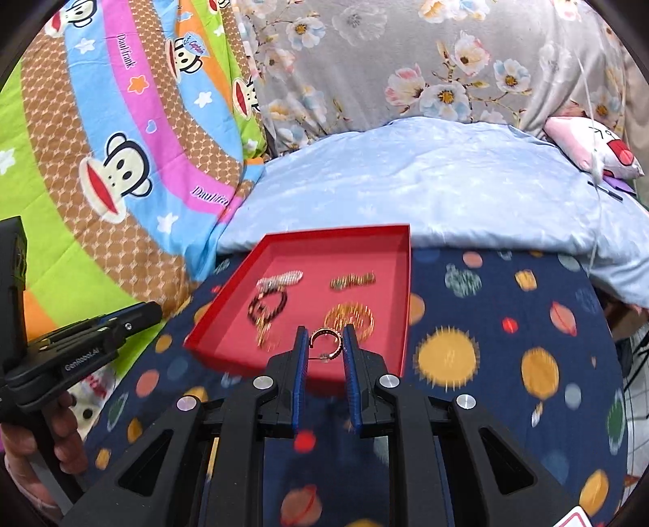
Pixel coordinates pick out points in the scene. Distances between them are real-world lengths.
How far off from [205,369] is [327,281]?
20.7cm

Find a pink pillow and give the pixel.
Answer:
(587, 148)

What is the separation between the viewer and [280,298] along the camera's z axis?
1.168 feet

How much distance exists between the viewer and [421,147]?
2.315 ft

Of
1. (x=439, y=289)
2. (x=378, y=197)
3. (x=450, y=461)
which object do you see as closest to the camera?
(x=450, y=461)

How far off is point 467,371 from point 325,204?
401 mm

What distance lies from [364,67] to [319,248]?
0.87 m

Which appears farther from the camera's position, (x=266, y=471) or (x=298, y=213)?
(x=298, y=213)

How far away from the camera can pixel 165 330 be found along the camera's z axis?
360mm

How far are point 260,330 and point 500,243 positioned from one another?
0.36 meters

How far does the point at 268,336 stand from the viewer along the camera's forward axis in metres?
0.30

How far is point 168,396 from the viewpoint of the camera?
25.1cm

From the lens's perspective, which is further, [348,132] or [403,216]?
[348,132]

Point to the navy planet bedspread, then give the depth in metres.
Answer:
(486, 364), 0.200 metres

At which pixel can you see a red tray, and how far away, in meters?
[226, 312], 0.326 meters

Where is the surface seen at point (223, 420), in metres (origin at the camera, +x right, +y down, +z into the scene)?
(-0.028, 0.040, 0.056)

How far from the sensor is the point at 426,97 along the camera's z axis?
2.567ft

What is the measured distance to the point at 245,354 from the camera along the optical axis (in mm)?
289

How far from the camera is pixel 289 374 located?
8.3 centimetres

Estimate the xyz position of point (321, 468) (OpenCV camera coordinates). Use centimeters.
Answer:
(-0.4, 16.7, 16.6)
